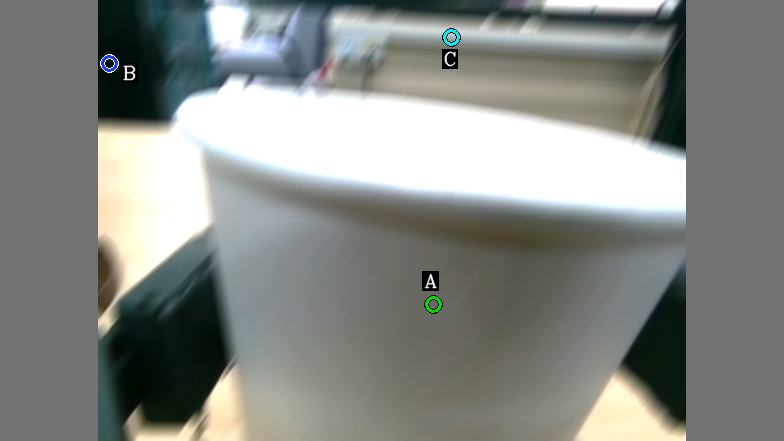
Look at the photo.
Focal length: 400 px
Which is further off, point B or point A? point B
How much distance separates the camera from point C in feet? 4.6 ft
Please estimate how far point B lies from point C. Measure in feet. 3.8 ft
